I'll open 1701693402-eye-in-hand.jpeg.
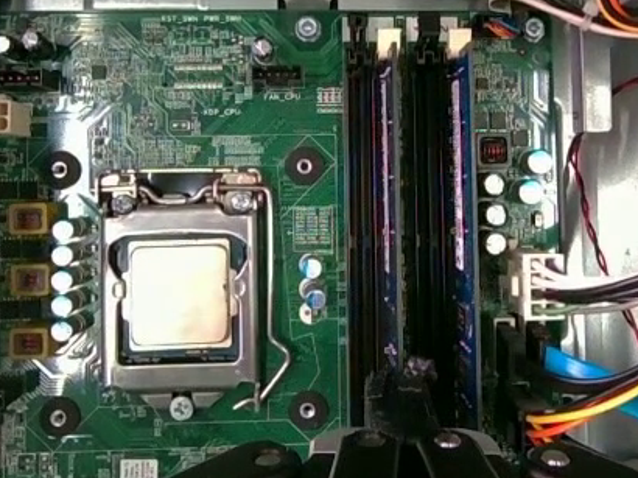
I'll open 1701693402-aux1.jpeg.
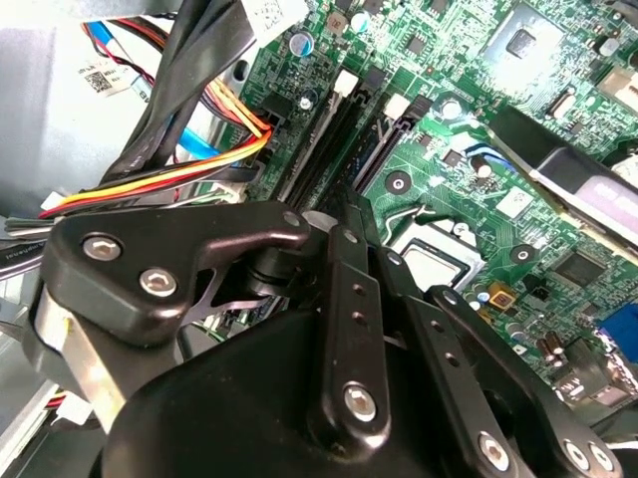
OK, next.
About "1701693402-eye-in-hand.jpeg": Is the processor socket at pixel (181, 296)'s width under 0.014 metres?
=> no
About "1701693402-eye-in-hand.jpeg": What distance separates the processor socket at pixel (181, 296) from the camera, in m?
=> The camera is 0.184 metres from the processor socket at pixel (181, 296).
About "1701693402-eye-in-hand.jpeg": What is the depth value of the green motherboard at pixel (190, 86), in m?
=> Somewhere near 0.193 metres.
